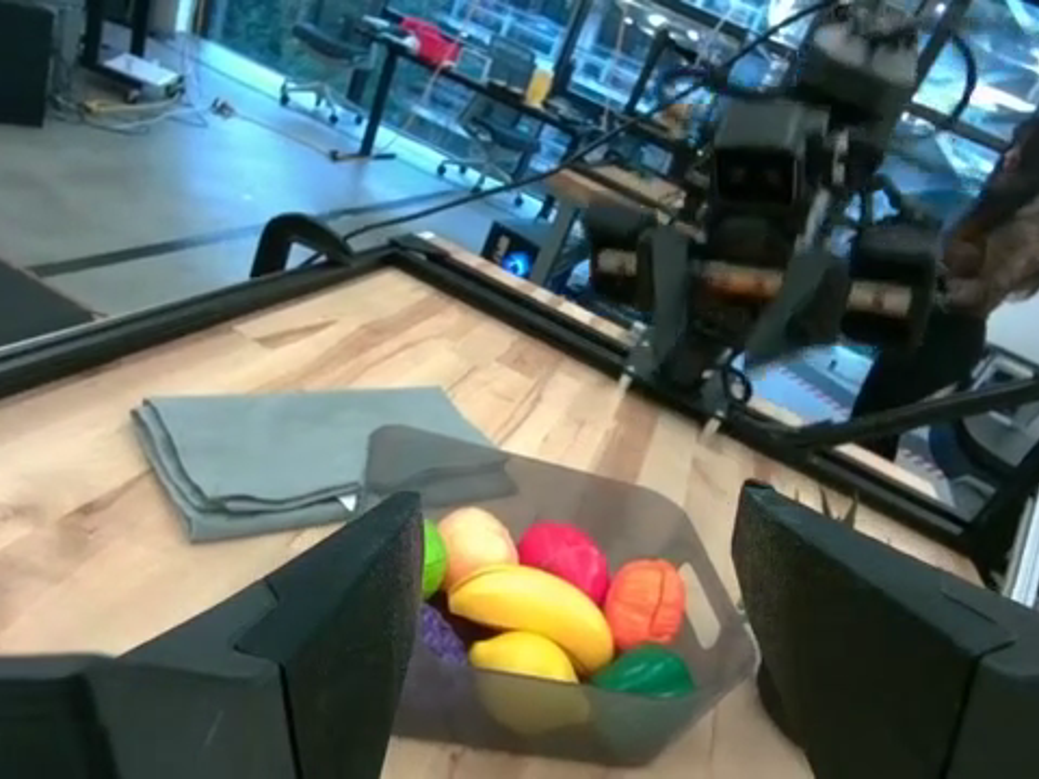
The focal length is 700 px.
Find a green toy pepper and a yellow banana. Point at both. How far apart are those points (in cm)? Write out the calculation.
Green toy pepper: at (648, 671), depth ≈ 34.3 cm
Yellow banana: at (509, 596), depth ≈ 34.7 cm
Offset in the image plane ≈ 7.7 cm
Depth offset = 34.7 - 34.3 = 0.4 cm
Total distance = √(offset in the image plane² + depth offset²) = √(7.7² + 0.4²) = 7.7 cm
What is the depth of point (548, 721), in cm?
32.5
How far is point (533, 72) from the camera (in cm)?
412.1
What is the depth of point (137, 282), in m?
2.343
